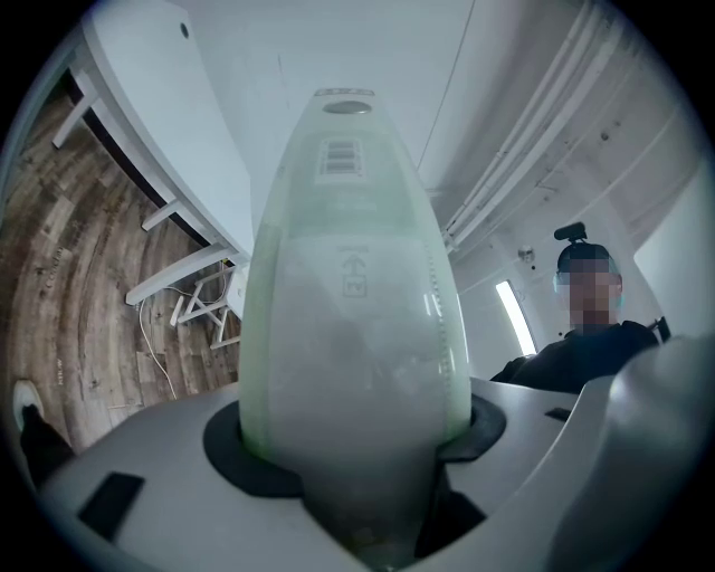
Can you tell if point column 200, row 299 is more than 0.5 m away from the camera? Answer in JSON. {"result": true}
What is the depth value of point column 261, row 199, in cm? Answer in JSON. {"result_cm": 110.7}
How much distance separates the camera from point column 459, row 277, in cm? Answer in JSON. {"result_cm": 258.1}
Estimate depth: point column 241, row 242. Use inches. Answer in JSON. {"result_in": 22.3}
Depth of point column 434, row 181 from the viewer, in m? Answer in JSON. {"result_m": 1.556}
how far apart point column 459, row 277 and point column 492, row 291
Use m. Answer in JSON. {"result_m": 0.595}
